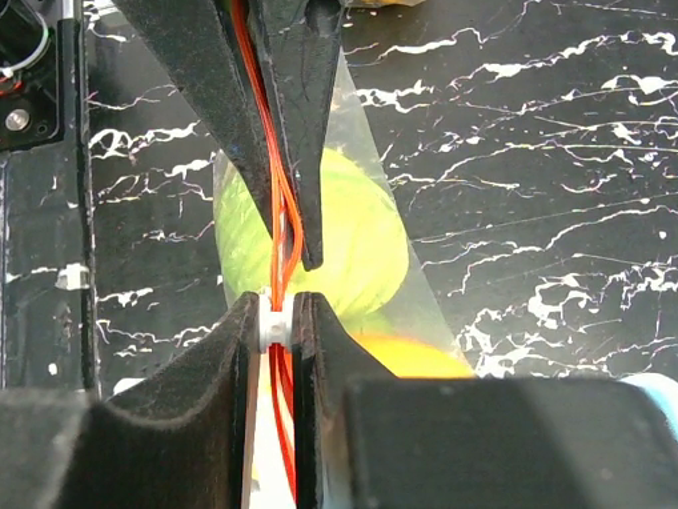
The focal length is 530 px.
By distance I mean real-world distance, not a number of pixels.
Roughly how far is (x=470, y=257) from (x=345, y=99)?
0.160m

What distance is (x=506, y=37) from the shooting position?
0.427 metres

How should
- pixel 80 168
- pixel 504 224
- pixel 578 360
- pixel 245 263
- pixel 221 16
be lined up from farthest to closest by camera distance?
1. pixel 80 168
2. pixel 504 224
3. pixel 578 360
4. pixel 245 263
5. pixel 221 16

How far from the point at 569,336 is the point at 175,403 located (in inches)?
13.42

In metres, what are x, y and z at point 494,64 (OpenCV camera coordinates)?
(0.124, -0.152, 0.421)

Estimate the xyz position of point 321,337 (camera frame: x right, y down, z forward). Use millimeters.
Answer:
(-4, 16, 104)

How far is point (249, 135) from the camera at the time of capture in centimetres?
12.8

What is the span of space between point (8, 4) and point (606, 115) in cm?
46.8

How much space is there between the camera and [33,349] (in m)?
0.378

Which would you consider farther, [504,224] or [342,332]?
[504,224]

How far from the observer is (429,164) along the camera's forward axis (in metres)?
0.400

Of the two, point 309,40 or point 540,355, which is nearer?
point 309,40

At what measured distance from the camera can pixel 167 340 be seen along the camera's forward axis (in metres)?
0.374

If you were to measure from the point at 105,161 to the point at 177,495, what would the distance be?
408 mm

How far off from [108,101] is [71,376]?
0.227 metres

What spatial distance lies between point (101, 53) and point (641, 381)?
0.490 meters

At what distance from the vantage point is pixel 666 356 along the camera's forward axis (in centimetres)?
35.4

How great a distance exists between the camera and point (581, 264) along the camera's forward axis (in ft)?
1.225

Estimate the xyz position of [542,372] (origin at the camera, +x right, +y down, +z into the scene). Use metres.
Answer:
(0.135, 0.078, 0.355)

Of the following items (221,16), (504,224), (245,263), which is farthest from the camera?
(504,224)

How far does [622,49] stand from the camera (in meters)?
0.418

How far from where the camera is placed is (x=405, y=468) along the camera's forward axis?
0.040 meters

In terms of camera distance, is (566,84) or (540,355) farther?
(566,84)
